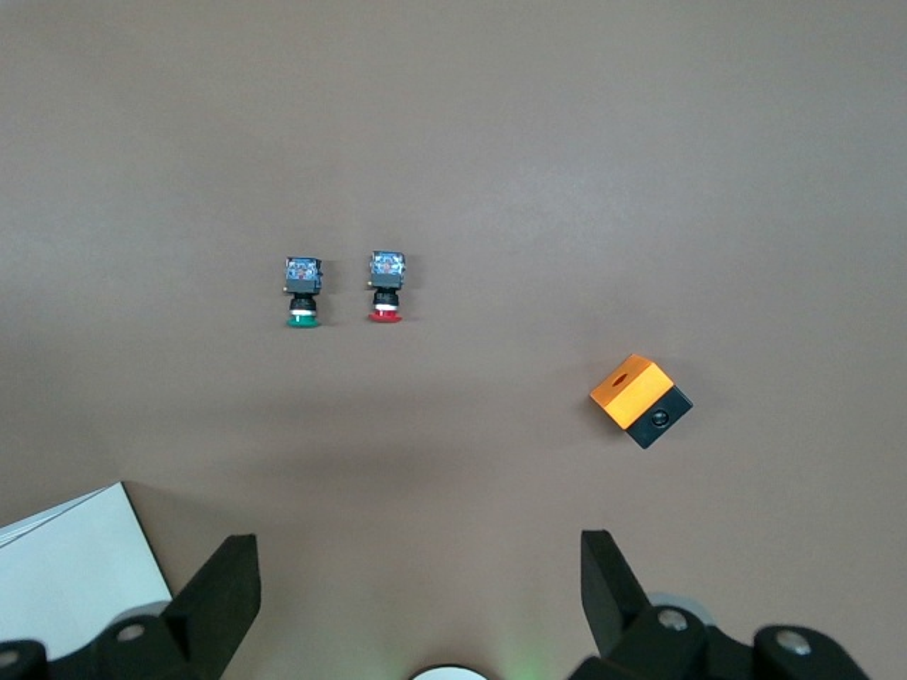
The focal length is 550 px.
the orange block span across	7.0 cm
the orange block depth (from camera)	58.1 cm
